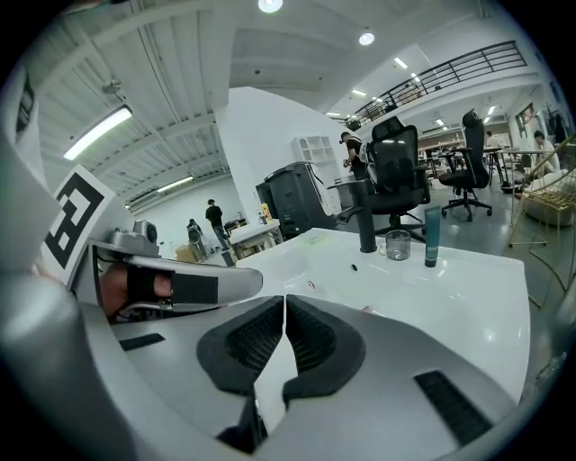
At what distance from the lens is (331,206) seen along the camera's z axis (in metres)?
1.931

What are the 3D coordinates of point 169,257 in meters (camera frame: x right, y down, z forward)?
(-4.332, 1.070, 4.101)

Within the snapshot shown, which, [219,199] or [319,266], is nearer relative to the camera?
[319,266]

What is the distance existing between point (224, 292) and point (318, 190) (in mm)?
1804

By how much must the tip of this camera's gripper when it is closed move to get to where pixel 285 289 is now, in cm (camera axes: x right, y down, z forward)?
(0.6, 16.3, 35.0)

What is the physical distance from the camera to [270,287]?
0.452 m

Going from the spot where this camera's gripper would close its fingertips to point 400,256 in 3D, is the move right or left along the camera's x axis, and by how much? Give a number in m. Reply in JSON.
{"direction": "right", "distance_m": 0.252}

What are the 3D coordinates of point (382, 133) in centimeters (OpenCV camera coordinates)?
(94.2, -93.0, 100.8)

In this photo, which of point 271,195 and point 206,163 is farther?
point 206,163

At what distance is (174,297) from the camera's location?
0.223 feet

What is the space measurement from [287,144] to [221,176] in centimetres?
316.4

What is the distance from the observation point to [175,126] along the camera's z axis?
162.1 cm

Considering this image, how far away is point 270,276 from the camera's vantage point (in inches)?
18.91

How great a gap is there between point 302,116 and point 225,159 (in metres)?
2.470

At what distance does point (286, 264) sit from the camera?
0.516 metres

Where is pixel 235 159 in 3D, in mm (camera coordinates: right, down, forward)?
(-732, -992, 1779)

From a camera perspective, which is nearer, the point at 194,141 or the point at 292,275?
the point at 292,275

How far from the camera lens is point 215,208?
4.136m

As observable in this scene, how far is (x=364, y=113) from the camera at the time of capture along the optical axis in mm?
4623

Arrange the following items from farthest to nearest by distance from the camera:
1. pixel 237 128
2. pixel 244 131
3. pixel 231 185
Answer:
pixel 231 185 → pixel 244 131 → pixel 237 128

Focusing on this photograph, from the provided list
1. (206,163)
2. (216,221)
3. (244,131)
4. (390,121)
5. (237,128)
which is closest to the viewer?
(390,121)

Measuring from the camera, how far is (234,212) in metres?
4.974

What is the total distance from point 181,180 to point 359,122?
25.470 ft

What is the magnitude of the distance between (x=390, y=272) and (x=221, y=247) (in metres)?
5.272

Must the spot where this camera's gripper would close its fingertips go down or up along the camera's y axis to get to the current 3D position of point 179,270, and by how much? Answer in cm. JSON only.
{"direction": "up", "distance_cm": 2.6}

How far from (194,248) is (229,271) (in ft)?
15.512

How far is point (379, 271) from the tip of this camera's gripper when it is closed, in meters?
0.266
